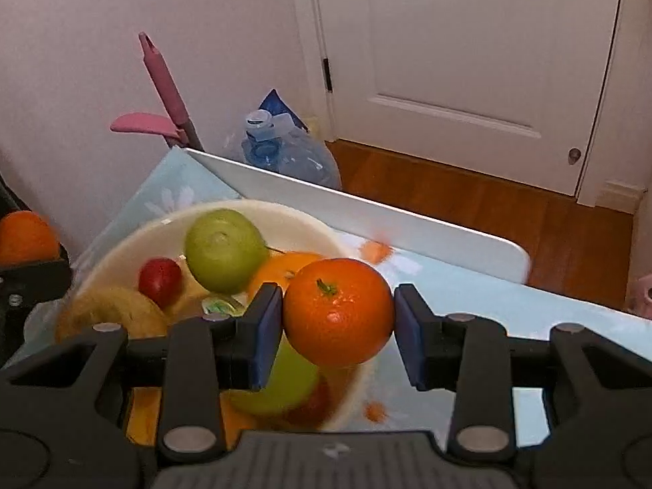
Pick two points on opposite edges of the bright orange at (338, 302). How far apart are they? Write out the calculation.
Real size ≈ 3.1 cm
Opposite edges: (338, 258), (338, 366)
Apparent size = 366 - 258 = 108 px
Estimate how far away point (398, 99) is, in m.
1.41
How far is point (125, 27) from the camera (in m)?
0.84
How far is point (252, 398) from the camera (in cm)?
21.4
